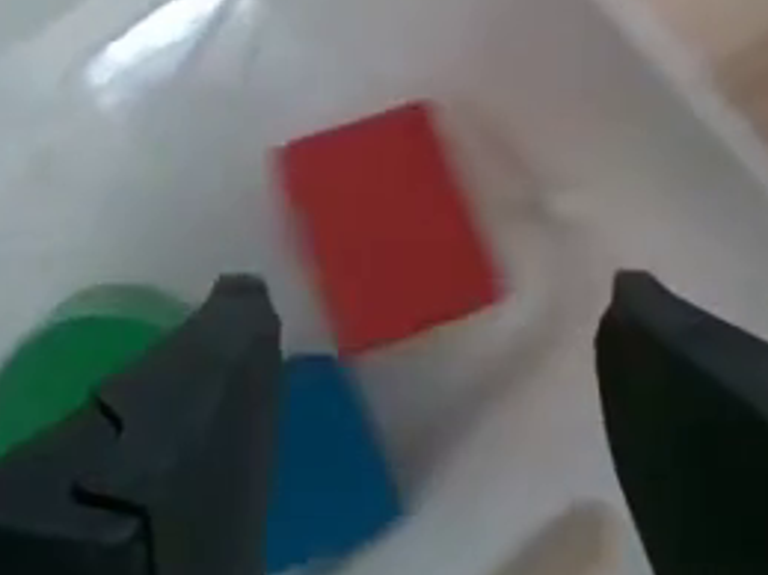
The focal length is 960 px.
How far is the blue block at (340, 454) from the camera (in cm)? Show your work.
Actual size ≈ 3.0 cm
Endpoints: (330, 556), (349, 376)
Apparent size = sqrt((349 - 330)^2 + (556 - 376)^2) = 181 px
Depth = focal length * actual size / apparent size = 960 * 3.0 / 181 = 15.9 cm
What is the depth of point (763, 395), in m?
0.074
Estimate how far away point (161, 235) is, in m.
0.183
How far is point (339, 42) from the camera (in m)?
0.186
